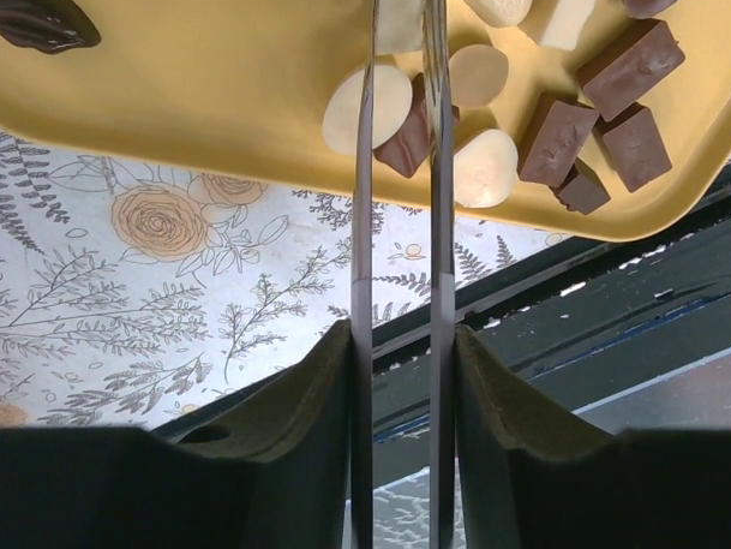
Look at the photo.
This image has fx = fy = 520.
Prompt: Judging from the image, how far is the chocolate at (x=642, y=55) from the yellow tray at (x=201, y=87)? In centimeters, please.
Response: 16.4 cm

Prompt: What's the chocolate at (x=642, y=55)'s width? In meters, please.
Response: 0.023 m

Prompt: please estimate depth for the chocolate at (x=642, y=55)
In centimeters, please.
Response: 19.0 cm

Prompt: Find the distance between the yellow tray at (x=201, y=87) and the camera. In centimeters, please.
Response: 19.0 cm

